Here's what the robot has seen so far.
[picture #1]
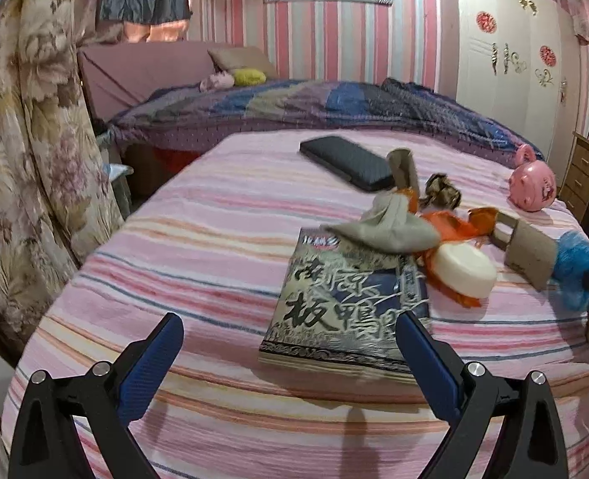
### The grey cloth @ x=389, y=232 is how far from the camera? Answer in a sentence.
That's 6.8 in.

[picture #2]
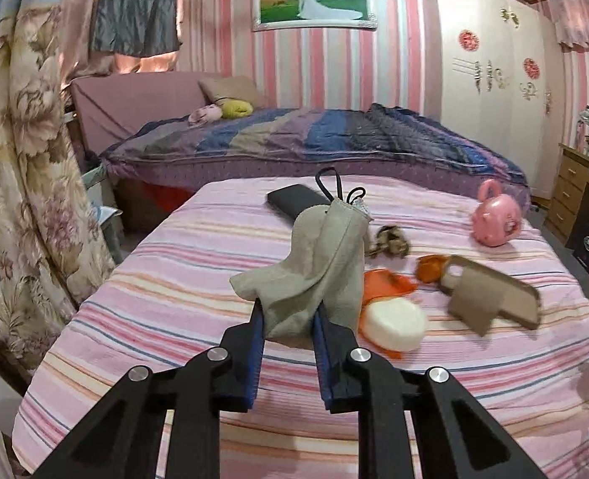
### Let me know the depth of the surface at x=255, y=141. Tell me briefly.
Approximately 39.1 in.

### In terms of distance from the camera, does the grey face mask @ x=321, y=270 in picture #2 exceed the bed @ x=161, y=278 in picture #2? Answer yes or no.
no

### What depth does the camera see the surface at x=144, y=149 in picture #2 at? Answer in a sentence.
I'd estimate 42.3 in.

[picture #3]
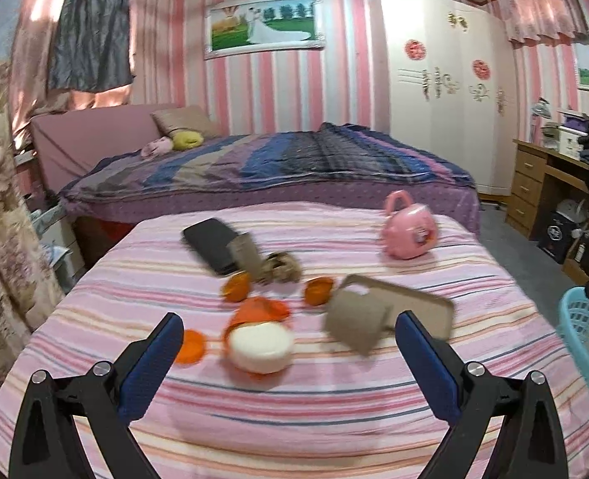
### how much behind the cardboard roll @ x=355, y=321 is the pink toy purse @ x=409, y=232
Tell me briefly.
4.8 in, approximately.

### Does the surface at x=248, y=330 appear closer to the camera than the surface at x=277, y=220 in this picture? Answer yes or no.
yes

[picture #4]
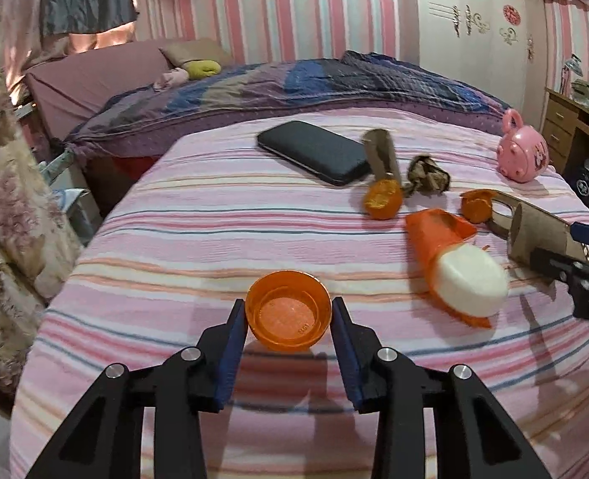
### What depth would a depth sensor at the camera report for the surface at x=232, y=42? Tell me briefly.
Around 82.8 in.

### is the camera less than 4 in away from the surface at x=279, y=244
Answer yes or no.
no

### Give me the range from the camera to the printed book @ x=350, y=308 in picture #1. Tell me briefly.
5.7 in.

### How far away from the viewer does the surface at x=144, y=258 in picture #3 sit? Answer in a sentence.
That's 15.4 in.

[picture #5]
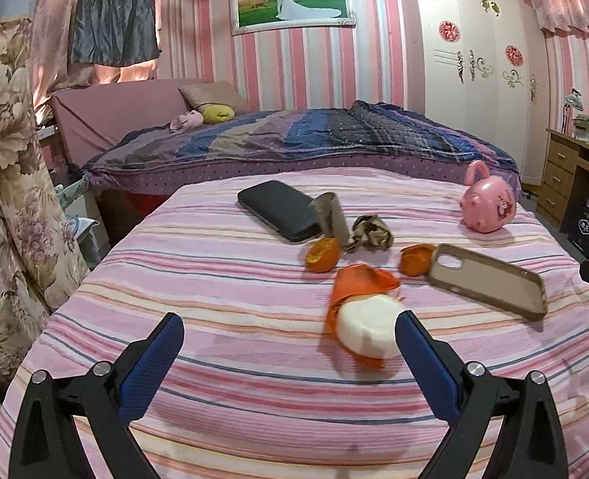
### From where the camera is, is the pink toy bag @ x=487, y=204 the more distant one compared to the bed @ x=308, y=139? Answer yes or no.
no

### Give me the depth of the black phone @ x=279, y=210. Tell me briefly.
13.9 in from the camera.

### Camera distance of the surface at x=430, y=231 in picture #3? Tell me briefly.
Roughly 13.7 in from the viewpoint.

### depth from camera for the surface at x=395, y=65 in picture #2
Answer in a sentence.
It's about 84.3 in away.

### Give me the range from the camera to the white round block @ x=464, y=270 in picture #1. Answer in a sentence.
The depth is 6.1 in.

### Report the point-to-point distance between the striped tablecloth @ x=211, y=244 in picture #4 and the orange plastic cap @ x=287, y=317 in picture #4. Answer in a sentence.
I get 4.5 in.

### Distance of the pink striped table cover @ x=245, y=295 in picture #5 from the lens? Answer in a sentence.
It's 9.4 in away.

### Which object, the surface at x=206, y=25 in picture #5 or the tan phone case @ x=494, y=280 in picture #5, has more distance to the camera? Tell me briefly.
Probably the surface at x=206, y=25 in picture #5.

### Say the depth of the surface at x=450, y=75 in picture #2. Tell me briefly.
Close to 62.6 in.

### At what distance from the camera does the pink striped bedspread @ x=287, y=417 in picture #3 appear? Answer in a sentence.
Its depth is about 6.8 in.

